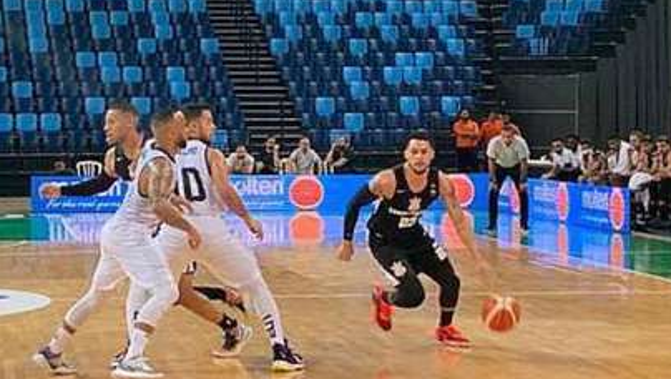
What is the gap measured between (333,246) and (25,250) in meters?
3.95

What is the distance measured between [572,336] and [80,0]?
2536cm

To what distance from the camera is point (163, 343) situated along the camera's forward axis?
38.3 feet

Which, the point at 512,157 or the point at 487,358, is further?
the point at 512,157

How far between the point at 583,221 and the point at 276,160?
695cm

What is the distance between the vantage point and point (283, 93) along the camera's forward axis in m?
34.4

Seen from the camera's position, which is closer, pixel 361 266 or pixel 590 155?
pixel 361 266

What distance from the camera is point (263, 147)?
32897 mm

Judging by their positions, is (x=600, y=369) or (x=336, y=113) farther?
(x=336, y=113)

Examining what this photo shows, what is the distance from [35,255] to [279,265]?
327 cm

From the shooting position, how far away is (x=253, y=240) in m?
21.4

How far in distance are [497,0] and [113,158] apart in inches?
1082

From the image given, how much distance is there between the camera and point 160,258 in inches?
399

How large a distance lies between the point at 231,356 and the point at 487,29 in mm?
26904

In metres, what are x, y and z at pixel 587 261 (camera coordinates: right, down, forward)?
(2.90, 0.83, 18.83)

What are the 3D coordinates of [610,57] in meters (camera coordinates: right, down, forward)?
(5.86, -2.82, 34.76)

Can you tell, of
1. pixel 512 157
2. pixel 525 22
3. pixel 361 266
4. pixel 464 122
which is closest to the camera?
pixel 361 266

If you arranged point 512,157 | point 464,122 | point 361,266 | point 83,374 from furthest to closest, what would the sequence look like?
point 464,122 → point 512,157 → point 361,266 → point 83,374

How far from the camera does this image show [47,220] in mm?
26097

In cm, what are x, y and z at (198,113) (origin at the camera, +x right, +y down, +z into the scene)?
(-91, -50, 1070)

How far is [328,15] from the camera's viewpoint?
36419mm

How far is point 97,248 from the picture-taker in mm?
20532

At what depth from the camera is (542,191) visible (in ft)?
88.8
